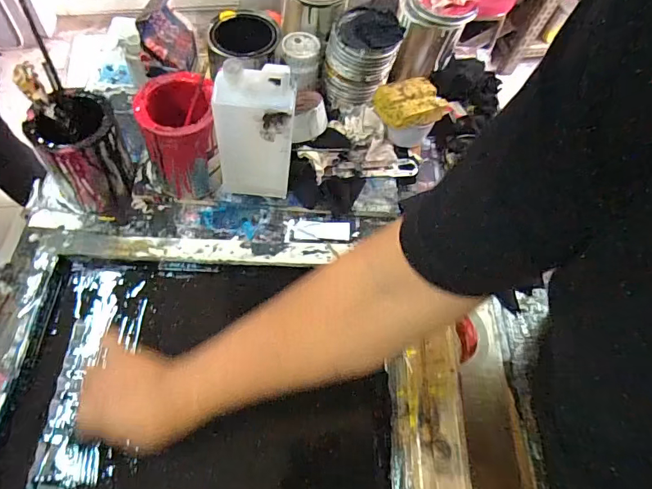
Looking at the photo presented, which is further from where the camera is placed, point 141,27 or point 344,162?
point 344,162

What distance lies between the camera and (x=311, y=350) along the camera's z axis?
1.195 ft

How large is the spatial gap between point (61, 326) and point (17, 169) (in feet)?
3.198

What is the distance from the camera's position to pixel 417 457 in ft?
1.526

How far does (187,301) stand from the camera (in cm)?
55.9

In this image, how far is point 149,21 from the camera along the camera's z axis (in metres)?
0.568

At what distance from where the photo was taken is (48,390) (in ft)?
1.631

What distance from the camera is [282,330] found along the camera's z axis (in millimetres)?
373

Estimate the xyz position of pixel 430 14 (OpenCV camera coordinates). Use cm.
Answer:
(15.8, -35.6, 68.2)

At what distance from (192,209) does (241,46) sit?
0.358 metres

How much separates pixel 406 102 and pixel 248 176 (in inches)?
10.53

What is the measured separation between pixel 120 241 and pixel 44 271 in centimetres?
9.7

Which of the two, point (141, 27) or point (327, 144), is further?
point (327, 144)

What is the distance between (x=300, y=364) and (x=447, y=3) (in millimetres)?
610

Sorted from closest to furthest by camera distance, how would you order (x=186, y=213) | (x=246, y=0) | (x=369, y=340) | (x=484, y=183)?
(x=369, y=340) → (x=186, y=213) → (x=484, y=183) → (x=246, y=0)

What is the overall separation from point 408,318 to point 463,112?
1.860ft

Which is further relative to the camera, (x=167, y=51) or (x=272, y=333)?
(x=167, y=51)

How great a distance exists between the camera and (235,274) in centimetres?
57.6

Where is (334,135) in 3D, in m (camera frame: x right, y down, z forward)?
(0.011, -0.171, 0.684)

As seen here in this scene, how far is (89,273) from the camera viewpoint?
56.4cm

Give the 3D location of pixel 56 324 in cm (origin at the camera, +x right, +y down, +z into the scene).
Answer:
(-33.9, 10.1, 52.9)

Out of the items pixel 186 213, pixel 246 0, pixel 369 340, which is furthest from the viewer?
pixel 246 0

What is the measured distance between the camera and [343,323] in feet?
1.159
